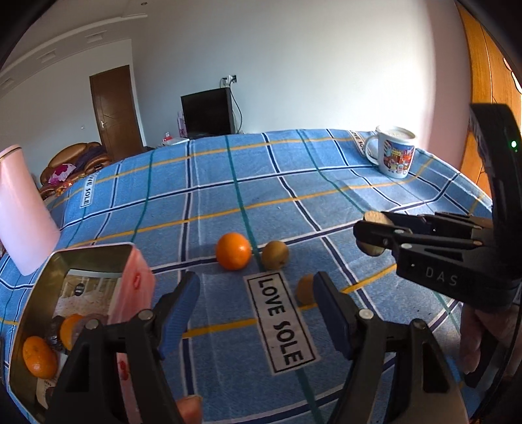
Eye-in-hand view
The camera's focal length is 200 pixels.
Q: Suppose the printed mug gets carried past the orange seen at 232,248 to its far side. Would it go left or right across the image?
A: left
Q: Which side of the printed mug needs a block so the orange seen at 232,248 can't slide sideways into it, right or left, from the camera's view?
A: left
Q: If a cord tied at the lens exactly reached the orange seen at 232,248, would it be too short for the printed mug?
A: yes
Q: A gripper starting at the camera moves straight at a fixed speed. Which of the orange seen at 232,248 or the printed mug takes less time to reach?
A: the orange
